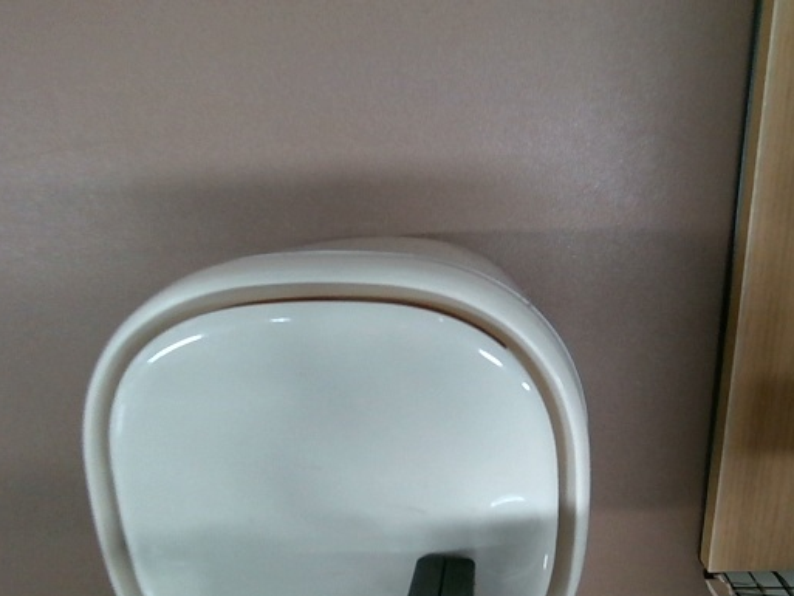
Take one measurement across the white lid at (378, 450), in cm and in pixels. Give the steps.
Actual size ≈ 13.0 cm
Edges: (86, 473), (585, 434)
Size in the image = √((585 − 86)² + (473 − 434)²) = 501 px
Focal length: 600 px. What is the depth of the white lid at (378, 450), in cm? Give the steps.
Distance = focal length × actual size / size in the image = 600 × 13.0 / 501 = 15.6 cm
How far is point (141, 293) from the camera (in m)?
0.276
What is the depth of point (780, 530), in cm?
29.8
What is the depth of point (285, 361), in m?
0.141
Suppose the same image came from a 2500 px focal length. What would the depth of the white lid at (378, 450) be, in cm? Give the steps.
Distance = focal length × actual size / size in the image = 2500 × 13.0 / 501 = 64.9 cm
